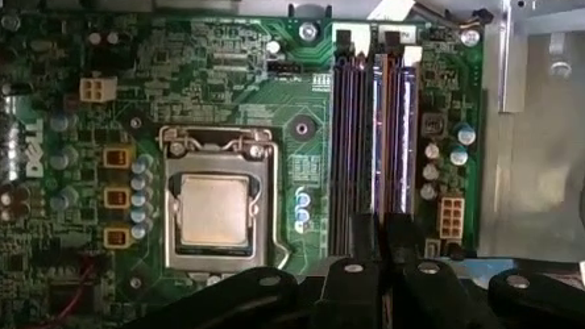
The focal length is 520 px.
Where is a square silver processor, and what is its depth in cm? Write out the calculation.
Position in the image: (212, 217)
Edges: (213, 174), (213, 246)
Apparent size = 246 − 174 = 72 px
Physical size ≈ 3.3 cm
Depth = focal length × physical size / apparent size = 520 × 3.3 / 72 = 23.8 cm
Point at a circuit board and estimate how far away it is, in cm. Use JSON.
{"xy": [59, 121], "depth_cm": 23.3}
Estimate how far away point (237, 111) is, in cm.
23.4
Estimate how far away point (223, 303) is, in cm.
10.1
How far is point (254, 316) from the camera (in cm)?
10.2
